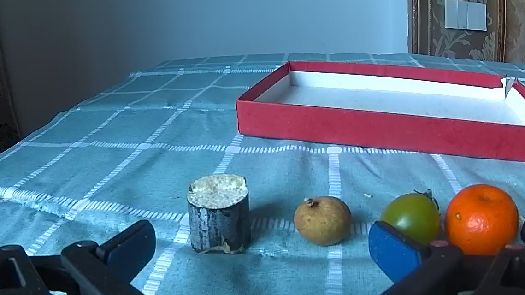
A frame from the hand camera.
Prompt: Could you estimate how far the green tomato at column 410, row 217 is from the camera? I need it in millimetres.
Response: About 154 millimetres

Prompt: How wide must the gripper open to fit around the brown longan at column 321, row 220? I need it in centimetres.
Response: About 3.0 centimetres

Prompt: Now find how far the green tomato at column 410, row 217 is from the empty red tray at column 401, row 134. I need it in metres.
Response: About 0.131 metres

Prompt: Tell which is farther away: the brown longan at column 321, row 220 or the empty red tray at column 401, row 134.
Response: The empty red tray

